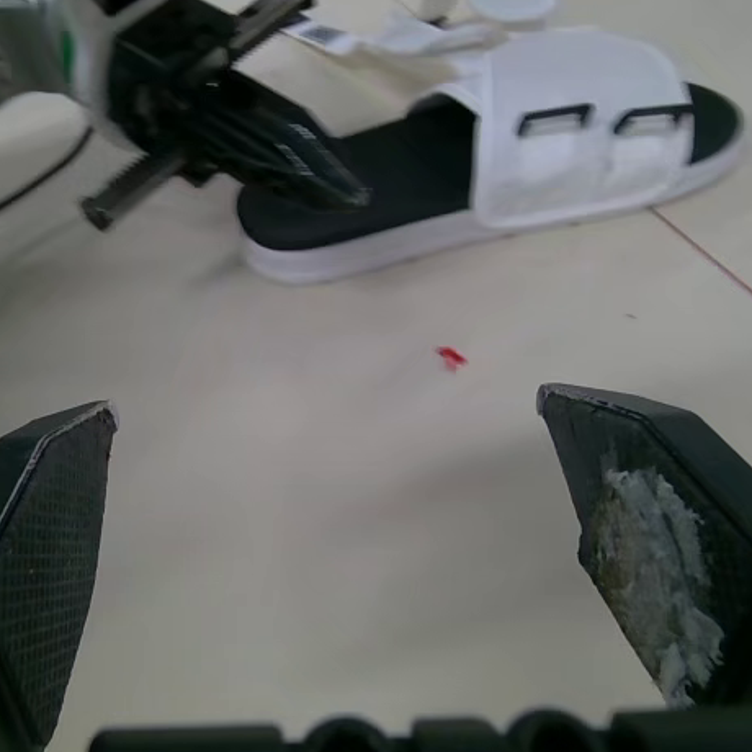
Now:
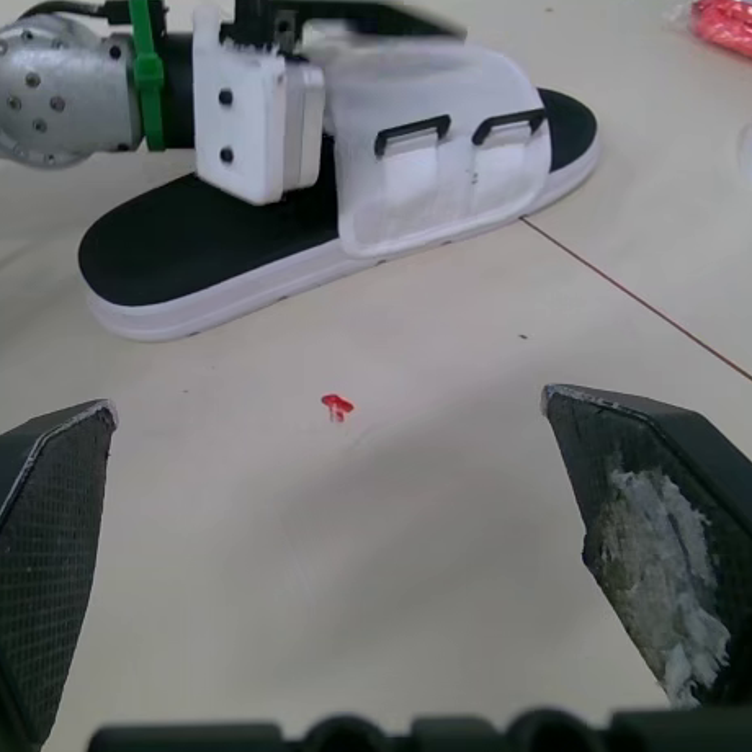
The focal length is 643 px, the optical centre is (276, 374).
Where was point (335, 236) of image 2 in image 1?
[468, 207]
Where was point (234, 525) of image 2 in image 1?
[350, 445]
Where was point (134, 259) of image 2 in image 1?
[283, 209]
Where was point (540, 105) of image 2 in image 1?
[686, 100]
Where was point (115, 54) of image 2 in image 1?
moved
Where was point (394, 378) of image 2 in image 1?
[507, 340]
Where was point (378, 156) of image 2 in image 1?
[518, 136]
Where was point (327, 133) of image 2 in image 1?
[472, 111]
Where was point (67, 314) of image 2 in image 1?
[218, 252]
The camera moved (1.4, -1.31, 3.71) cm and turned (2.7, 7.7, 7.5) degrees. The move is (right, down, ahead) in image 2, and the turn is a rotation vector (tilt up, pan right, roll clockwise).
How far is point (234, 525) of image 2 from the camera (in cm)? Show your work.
Same point in image 1: (350, 445)
Lens distortion: small
With the camera's turn undone = (350, 445) rotated by (-2.7, -7.7, -7.5) degrees = (274, 471)
Disparity in y = 471 − 525 = -54 px
Pixels from centre = 471 − 374 = 97 px
Depth = (focal length × move down − pixels from centre × move ahead) ÷ disparity = (643 × (-1.31) − 97 × 3.71) ÷ (-54) = (-842.33 − 359.87) ÷ (-54) = -1202.2 ÷ (-54) = 22.3 cm
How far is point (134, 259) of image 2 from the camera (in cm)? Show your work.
Same point in image 1: (283, 209)
Lens distortion: small
With the camera's turn undone = (283, 209) rotated by (-2.7, -7.7, -7.5) degrees = (177, 246)
Disparity in x = 177 − 134 = 43 px
Pixels from centre = 177 − 276 = -99 px
Depth = (focal length × move right − pixels from centre × move ahead) ÷ disparity = (643 × 1.4 − (-99) × 3.71) ÷ 43 = (900.2 − (-367.29)) ÷ 43 = 1267.49 ÷ 43 = 29.5 cm
